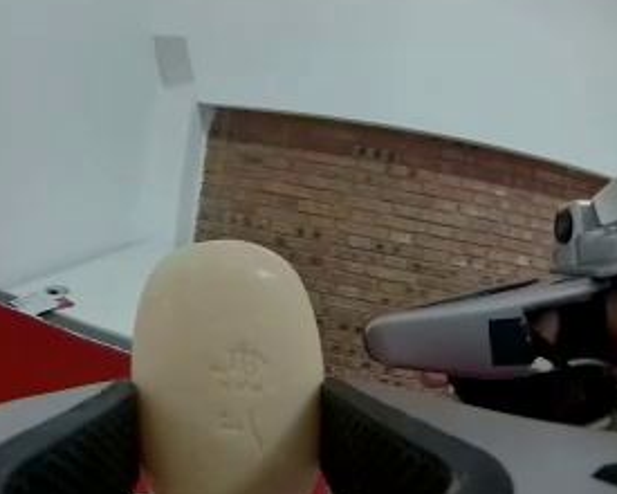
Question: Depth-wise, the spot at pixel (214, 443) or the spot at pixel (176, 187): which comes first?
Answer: the spot at pixel (214, 443)

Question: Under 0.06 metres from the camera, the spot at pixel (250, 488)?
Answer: no

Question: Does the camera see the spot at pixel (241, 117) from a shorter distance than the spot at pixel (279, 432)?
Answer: no

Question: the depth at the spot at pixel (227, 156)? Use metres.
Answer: about 1.59 metres

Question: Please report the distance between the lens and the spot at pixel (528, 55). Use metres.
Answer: about 1.41 metres

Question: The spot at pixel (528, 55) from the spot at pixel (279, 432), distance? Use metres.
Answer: about 1.95 metres

